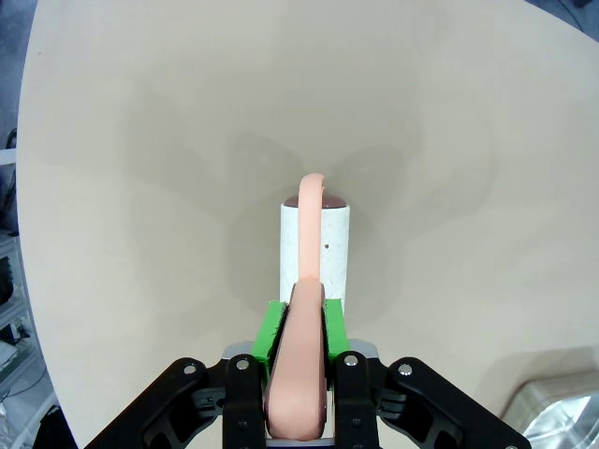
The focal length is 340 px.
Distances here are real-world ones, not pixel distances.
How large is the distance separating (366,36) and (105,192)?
0.229m

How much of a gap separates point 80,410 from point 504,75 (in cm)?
54.2

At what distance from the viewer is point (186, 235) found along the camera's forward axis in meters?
0.247

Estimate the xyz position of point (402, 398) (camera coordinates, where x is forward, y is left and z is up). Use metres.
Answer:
(0.095, -0.033, -0.053)

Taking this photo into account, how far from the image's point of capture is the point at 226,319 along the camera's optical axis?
26.4 cm

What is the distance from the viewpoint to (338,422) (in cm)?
8.0

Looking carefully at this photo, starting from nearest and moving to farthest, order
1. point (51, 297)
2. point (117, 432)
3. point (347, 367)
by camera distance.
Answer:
point (117, 432) < point (347, 367) < point (51, 297)

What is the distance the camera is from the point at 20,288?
1.081 metres

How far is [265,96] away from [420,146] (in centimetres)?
11.5

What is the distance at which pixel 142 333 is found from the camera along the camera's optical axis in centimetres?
26.9

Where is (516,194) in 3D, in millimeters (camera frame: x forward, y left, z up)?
(237, -177, 29)

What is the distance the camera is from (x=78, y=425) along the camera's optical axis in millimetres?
309

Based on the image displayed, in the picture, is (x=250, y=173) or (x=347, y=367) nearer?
(x=347, y=367)

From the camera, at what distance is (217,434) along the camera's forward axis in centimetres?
30.0

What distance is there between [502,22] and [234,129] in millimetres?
231

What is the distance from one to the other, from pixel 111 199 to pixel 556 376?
0.490 metres

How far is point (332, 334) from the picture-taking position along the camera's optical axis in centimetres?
12.3

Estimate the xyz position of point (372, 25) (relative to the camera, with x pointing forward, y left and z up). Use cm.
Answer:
(20.8, -5.2, 14.5)

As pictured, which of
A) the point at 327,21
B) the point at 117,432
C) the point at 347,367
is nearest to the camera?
the point at 117,432

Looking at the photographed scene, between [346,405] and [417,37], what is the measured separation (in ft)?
0.776

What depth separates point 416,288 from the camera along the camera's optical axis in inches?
10.10

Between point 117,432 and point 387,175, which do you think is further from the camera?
point 387,175

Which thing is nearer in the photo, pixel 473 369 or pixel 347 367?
pixel 347 367
